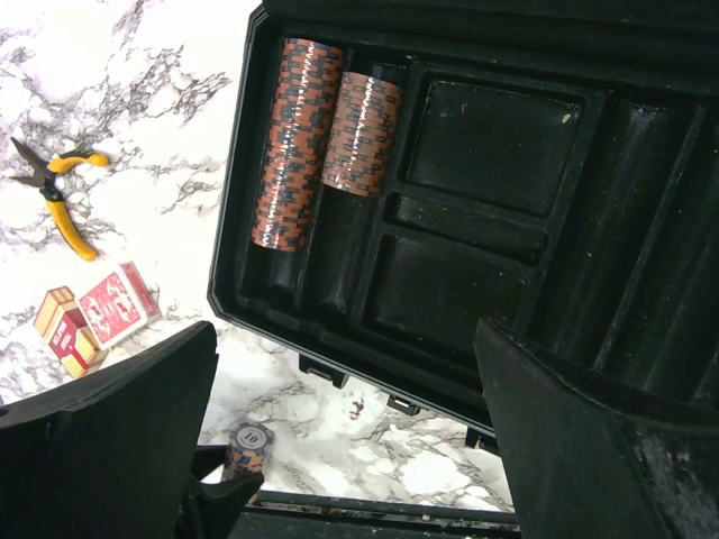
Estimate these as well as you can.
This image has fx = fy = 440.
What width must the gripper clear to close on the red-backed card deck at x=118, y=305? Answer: Roughly 6.1 cm.
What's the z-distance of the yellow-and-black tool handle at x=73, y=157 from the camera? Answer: Roughly 42.2 cm.
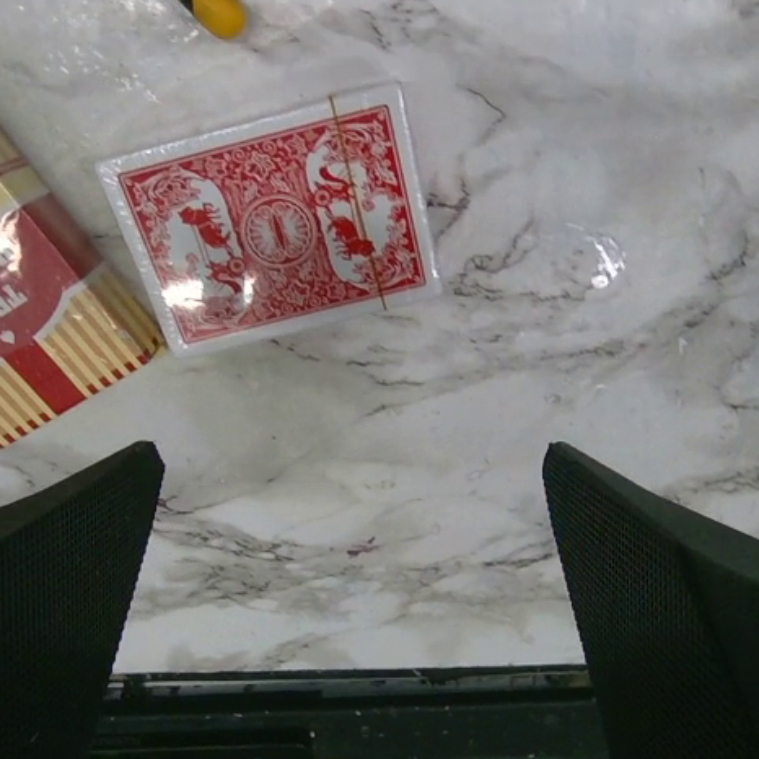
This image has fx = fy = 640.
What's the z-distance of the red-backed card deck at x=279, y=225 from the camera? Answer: Roughly 19.1 cm.
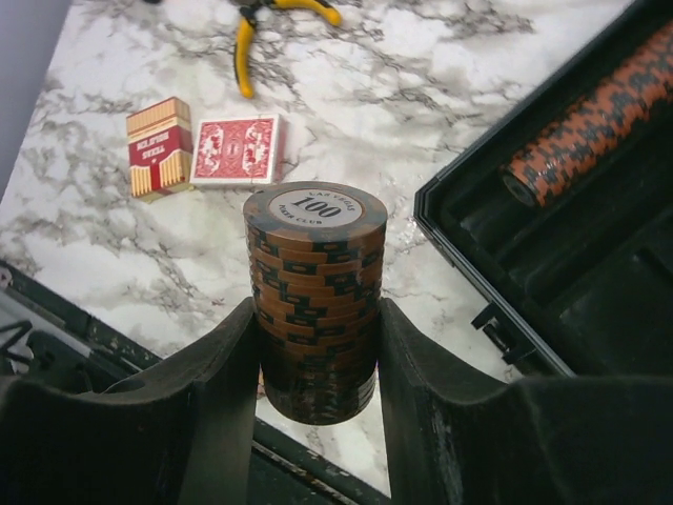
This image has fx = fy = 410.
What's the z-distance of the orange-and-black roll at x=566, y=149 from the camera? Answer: Roughly 24.6 cm.
